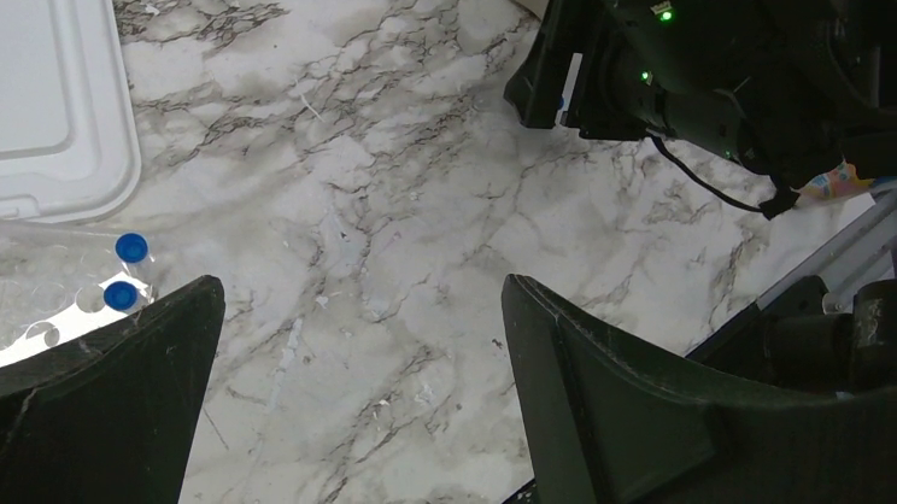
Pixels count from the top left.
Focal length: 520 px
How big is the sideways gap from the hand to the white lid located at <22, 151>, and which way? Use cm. 19.4 centimeters left
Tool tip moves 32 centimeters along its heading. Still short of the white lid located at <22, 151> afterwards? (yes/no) No
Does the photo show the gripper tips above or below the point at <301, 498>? Above
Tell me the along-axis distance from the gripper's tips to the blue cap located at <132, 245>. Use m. 0.058 meters
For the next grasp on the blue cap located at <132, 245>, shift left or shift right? Left
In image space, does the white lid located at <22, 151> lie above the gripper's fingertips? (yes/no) Yes
